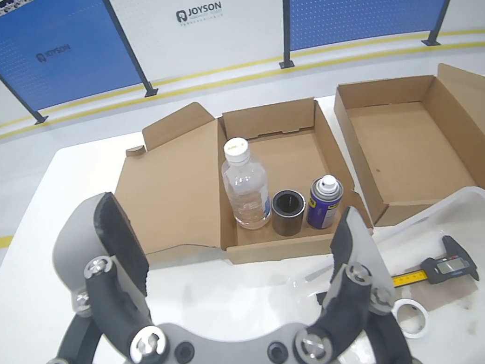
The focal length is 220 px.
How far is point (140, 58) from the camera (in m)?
2.181
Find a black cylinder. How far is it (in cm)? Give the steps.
Location: (289, 213)
Opposite edges: (272, 213), (303, 213)
Apparent size = 303 - 272 = 31 px
Actual size ~ 4.6 cm
Depth = focal length * actual size / apparent size = 220 * 4.6 / 31 = 32.6 cm
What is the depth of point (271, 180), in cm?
45.2
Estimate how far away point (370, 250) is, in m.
0.095
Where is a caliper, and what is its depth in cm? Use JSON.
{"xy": [444, 266], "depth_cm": 29.8}
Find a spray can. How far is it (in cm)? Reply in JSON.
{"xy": [325, 204], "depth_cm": 30.9}
